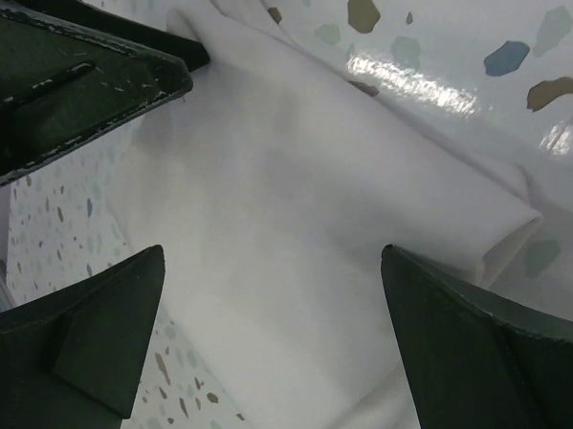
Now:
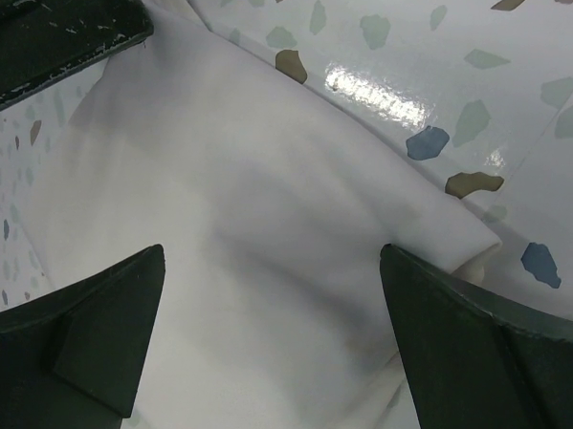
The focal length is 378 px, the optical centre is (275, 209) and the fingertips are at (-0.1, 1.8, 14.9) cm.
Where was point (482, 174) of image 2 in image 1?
[567, 78]
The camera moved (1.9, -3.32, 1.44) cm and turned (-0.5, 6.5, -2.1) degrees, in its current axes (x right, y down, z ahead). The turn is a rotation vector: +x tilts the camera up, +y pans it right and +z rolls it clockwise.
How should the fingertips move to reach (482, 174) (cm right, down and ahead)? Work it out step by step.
Same point in image 1: (567, 78)
Lens distortion: small
Corrected for the turn = (567, 78) rotated by (0.5, -6.5, 2.1) degrees = (509, 94)
Parallax in y = 94 - 174 = -80 px
Pixels from centre = 94 - 209 = -115 px
Depth = (focal length × move down - pixels from centre × move ahead) / parallax = (378 × (-3.32) - (-115) × 1.44) / (-80) = (-1254.96 - (-165.6)) / (-80) = -1089.36 / (-80) = 13.6 cm
Right of the camera = (x - centre x) × depth / focal length = (482 - 275) × 13.6 / 378 = 7.4 cm
Down from the camera = (y - centre y) × depth / focal length = (174 - 209) × 13.6 / 378 = -1.3 cm
Offset = (right, down, depth) - fingertips = (7.4, -1.3, 13.6) - (-0.1, 1.8, 14.9) = (7.5, -3.1, -1.3) cm
Would closing now pinch that exact spot? no
